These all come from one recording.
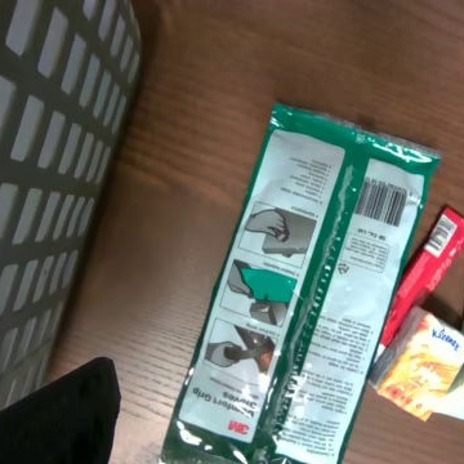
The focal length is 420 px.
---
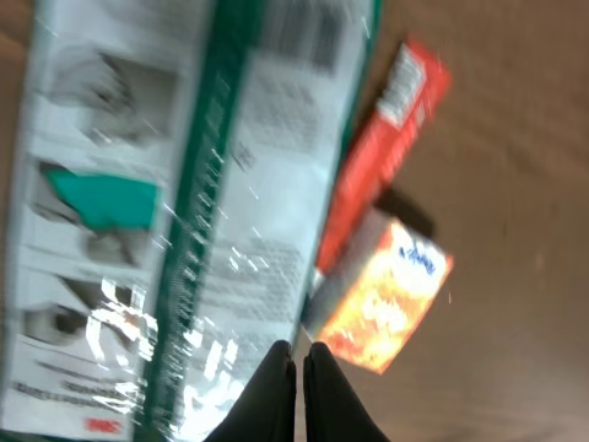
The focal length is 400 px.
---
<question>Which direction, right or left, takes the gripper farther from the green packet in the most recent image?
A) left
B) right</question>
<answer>B</answer>
